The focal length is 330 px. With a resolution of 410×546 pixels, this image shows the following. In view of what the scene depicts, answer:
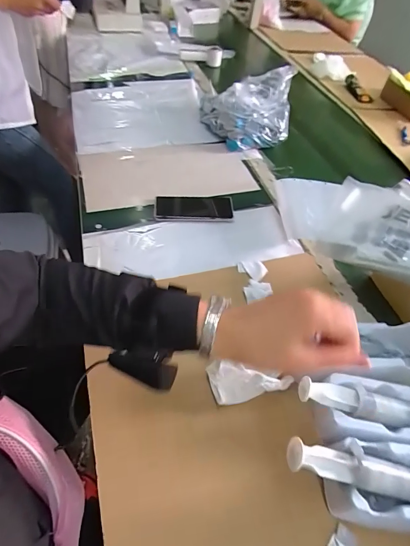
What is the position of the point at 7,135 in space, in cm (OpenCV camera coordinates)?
(-49.2, -34.4, 82.3)

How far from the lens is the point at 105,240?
2.023 ft

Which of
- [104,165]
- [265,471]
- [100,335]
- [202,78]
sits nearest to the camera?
[100,335]

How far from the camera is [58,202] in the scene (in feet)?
4.215

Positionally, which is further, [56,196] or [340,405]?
[56,196]

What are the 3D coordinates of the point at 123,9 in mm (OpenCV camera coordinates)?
(-352, -1142, 1429)

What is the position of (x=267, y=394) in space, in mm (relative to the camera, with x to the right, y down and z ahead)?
(83, 161, 437)

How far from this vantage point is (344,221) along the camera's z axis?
53.1cm

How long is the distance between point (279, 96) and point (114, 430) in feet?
2.790

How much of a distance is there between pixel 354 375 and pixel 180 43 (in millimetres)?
1500

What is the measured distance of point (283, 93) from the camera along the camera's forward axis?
0.854m

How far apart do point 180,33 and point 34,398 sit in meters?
1.649

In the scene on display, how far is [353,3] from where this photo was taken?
1.706 meters

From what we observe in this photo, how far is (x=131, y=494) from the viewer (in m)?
0.363

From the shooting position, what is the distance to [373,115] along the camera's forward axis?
3.611ft

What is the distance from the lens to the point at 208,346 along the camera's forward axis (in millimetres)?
293

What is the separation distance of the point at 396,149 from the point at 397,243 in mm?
617

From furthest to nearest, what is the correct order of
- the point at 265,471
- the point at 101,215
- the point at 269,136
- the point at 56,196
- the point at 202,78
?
1. the point at 56,196
2. the point at 202,78
3. the point at 269,136
4. the point at 101,215
5. the point at 265,471

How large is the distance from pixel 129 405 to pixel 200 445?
99 mm

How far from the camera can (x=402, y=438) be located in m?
0.375

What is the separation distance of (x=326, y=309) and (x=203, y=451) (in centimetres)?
23.6

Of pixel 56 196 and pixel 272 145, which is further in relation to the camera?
pixel 56 196

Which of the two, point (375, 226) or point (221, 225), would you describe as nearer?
point (375, 226)
